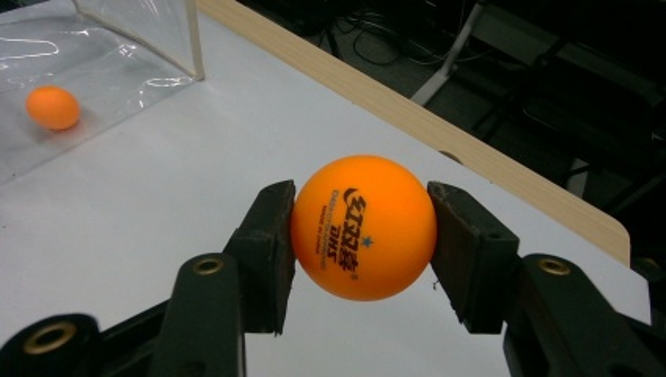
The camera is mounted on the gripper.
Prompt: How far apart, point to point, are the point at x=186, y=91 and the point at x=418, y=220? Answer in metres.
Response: 0.40

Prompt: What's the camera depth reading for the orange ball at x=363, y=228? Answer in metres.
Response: 0.07

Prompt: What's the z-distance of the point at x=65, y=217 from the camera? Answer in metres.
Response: 0.29

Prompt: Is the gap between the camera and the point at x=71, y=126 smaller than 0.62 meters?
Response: Yes

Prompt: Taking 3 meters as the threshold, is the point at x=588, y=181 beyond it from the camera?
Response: No

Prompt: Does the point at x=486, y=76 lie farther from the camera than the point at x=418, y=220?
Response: Yes

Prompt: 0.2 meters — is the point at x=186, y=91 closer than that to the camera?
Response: No

